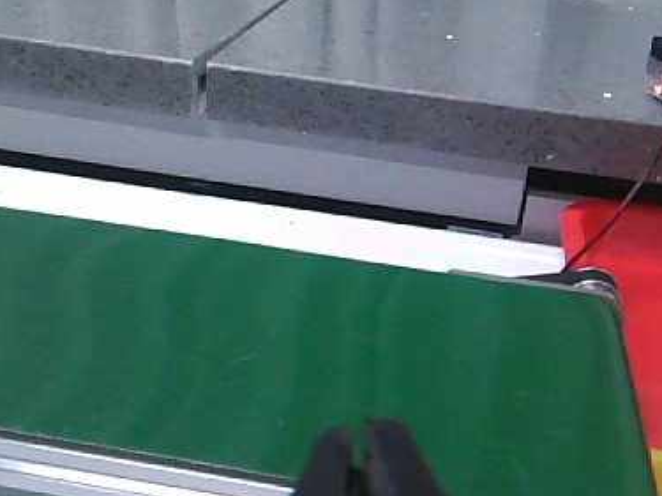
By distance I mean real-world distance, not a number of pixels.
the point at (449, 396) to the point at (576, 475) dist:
5.3 centimeters
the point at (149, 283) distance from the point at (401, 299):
10.6 centimeters
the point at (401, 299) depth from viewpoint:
36.8 centimeters
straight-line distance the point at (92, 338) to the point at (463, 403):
13.9 centimeters
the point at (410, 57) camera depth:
62.5 centimeters
